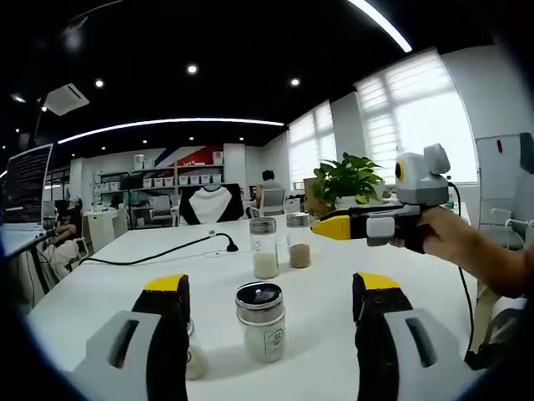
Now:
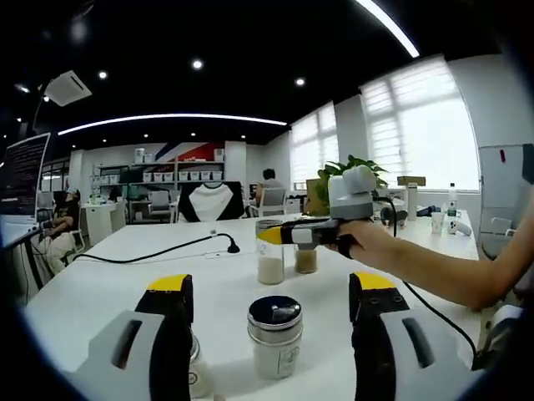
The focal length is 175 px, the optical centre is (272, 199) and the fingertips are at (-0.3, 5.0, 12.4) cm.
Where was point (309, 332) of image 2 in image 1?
[302, 321]
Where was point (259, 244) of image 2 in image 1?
[253, 241]
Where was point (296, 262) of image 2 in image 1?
[290, 258]
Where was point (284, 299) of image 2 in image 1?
[267, 284]
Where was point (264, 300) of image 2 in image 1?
[251, 287]
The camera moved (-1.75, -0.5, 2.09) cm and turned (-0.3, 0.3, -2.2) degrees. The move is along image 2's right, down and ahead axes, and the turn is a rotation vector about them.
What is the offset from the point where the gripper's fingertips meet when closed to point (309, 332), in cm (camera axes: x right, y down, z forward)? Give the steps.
In image 1: (302, 321)
Lens distortion: too large to triangulate
Estimated depth ≈ 17.6 cm
Right of the camera ≈ 4.8 cm
Down from the camera ≈ 17.3 cm
From the fingertips = (right, down, depth) - fingertips = (4.8, 17.3, 17.6) - (-0.3, 5.0, 12.4) = (5.1, 12.3, 5.2) cm
Is that point where the fingertips would close? no
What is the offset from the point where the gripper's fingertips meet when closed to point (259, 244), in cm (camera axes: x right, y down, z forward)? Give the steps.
In image 1: (253, 241)
Lens distortion: small
With the camera's turn undone = (253, 241) rotated by (0.3, -0.3, 2.2) degrees = (251, 239)
Parallax in x = 251 - 259 = -8 px, too small to triangulate
Estimated depth ≈ 31.4 cm
Right of the camera ≈ -2.5 cm
Down from the camera ≈ 8.3 cm
From the fingertips = (right, down, depth) - fingertips = (-2.5, 8.3, 31.4) - (-0.3, 5.0, 12.4) = (-2.2, 3.3, 19.0) cm
Is that point where the fingertips would close? no
